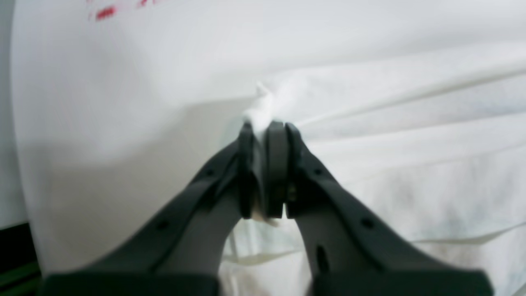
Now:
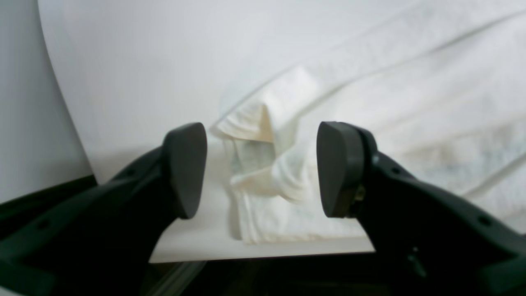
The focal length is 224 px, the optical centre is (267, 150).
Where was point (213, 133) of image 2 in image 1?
hidden
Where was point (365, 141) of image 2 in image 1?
on the gripper
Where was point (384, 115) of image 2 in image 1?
hidden
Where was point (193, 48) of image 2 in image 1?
[183, 118]
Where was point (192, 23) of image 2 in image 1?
[187, 92]
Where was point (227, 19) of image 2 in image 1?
[227, 97]
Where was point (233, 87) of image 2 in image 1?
hidden
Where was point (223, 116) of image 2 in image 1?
hidden
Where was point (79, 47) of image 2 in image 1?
[50, 85]
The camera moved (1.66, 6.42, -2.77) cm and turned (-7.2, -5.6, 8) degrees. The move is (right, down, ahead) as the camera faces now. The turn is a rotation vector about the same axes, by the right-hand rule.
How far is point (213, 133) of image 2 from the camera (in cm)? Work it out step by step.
Match in image 1: hidden, so can't triangulate
Depth ≈ 25.7 cm
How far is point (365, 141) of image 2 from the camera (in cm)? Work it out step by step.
Match in image 1: it moves with the camera, so can't triangulate
Depth ≈ 8.2 cm
